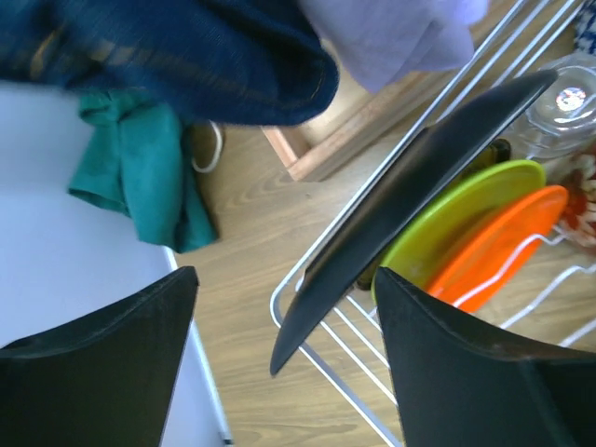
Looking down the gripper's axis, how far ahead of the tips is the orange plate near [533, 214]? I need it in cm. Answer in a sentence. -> The fingertips would come level with the orange plate near [533, 214] after a forward move of 7.9 centimeters.
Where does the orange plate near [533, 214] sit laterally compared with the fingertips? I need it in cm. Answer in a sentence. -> Seen from the wrist camera, the orange plate near [533, 214] is offset from the fingertips by 16.0 centimeters right.
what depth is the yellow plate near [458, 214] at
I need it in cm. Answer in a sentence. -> The photo places the yellow plate near [458, 214] at a depth of 24.9 centimeters.
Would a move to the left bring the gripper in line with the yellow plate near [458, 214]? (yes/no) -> no
